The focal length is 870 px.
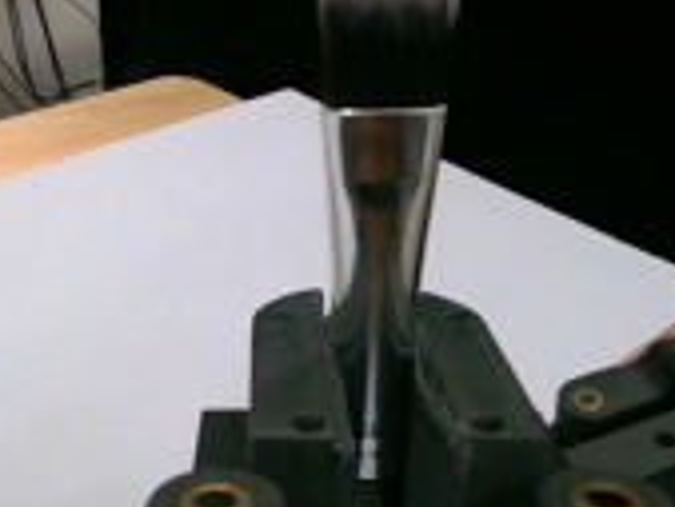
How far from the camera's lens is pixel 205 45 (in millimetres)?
1544

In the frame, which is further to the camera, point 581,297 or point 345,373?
point 581,297

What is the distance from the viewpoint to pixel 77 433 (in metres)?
0.304

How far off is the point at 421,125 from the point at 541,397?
1.009 feet

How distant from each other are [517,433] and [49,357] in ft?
0.954

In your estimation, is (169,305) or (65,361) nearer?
(65,361)

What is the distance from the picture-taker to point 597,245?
497 mm

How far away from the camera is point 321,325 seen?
100mm

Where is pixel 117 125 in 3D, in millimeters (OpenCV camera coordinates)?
(-144, -83, 566)

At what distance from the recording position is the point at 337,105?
82 mm

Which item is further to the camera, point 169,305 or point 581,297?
point 581,297

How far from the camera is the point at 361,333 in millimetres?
90

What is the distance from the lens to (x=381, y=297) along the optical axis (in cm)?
8.8

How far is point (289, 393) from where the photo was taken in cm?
8.5

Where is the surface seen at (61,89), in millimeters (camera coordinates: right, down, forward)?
(-608, -359, 1895)

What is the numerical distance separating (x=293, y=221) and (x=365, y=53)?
0.384 m

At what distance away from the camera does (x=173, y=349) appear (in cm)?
35.5

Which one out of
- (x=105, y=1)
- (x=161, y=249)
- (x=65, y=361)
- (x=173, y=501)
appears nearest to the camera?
(x=173, y=501)

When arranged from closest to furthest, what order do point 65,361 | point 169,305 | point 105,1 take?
1. point 65,361
2. point 169,305
3. point 105,1

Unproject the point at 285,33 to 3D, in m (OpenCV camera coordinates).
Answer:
(-0.091, -0.372, 1.503)

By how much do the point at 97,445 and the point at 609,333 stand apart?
0.248 metres

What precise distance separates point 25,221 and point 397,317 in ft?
1.196

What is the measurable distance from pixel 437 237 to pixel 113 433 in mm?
224
